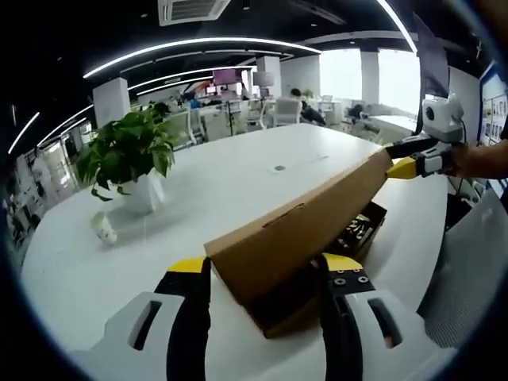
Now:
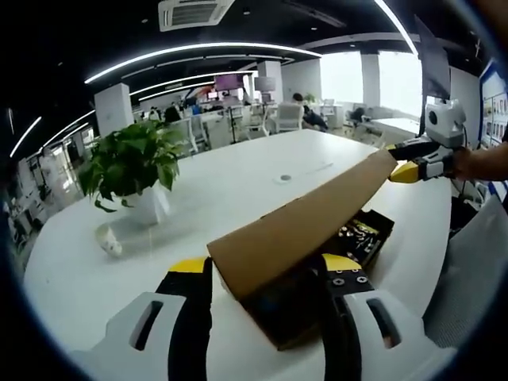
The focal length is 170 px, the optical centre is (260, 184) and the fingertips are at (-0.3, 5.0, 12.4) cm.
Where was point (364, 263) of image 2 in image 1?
[355, 249]
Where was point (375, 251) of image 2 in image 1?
[367, 238]
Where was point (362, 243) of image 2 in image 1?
[354, 230]
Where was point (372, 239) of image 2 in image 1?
[364, 226]
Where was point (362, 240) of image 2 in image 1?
[353, 227]
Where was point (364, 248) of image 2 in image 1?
[356, 235]
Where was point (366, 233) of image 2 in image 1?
[357, 220]
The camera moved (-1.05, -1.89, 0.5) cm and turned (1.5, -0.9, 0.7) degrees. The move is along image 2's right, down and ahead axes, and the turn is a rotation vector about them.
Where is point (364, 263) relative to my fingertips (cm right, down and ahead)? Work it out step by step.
In image 1: (355, 249)
Lens distortion: too large to triangulate
Depth by eye ≈ 20.2 cm
Right of the camera ≈ 15.9 cm
Down from the camera ≈ 12.2 cm
Offset = (right, down, depth) - fingertips = (15.9, 12.2, 20.2) - (-0.3, 5.0, 12.4) = (16.2, 7.2, 7.8) cm
Is that point where the fingertips would close? no
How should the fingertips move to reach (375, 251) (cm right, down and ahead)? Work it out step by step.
In image 1: (367, 238)
Lens distortion: too large to triangulate
Depth by eye ≈ 21.6 cm
Right of the camera ≈ 19.0 cm
Down from the camera ≈ 11.1 cm
Offset = (right, down, depth) - fingertips = (19.0, 11.1, 21.6) - (-0.3, 5.0, 12.4) = (19.3, 6.1, 9.2) cm
Is that point where the fingertips would close? no
